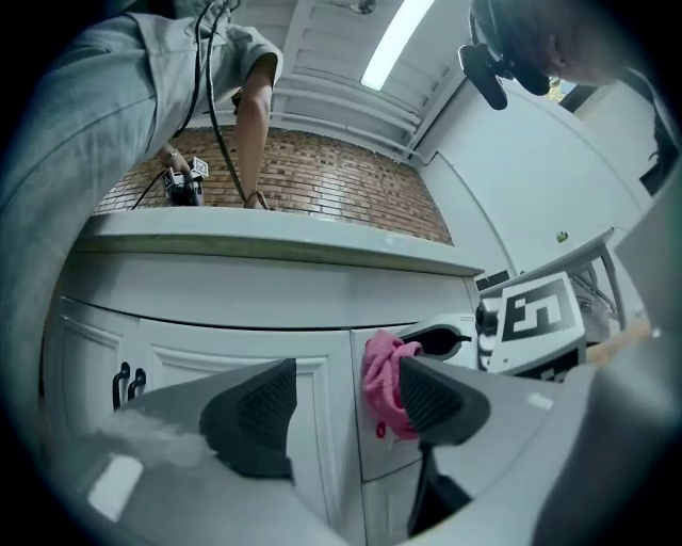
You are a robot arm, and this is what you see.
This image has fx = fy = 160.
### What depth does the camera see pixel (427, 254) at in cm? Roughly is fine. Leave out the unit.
26

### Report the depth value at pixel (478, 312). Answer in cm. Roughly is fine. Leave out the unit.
13

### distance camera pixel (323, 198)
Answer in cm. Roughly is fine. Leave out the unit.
95

